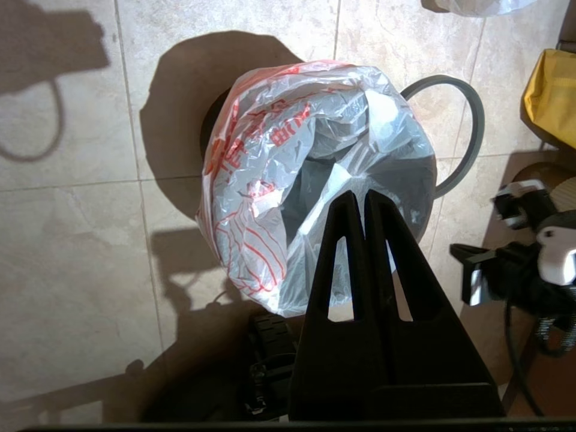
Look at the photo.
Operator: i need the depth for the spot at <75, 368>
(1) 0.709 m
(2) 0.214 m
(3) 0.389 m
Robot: (1) 0.709 m
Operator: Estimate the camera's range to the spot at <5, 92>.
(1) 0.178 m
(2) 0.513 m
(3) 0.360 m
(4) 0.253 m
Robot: (2) 0.513 m
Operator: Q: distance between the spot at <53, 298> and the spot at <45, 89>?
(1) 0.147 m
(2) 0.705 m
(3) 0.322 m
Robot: (3) 0.322 m
